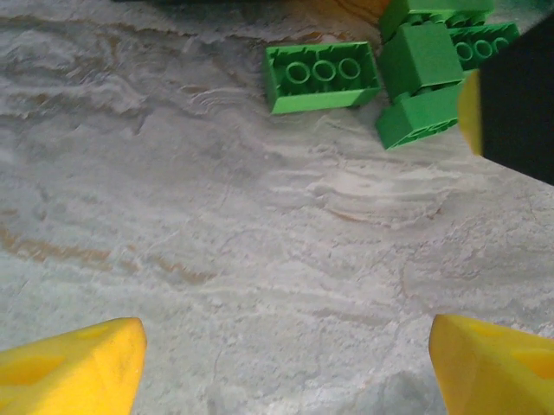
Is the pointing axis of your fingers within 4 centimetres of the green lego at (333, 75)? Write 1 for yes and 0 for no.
0
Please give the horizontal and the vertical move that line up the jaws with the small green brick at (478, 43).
12.8 centimetres to the right and 7.4 centimetres up should do it.
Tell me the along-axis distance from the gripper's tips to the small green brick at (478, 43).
18.1 centimetres from the fingertips.
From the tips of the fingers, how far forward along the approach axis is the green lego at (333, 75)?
Approximately 13.8 centimetres.
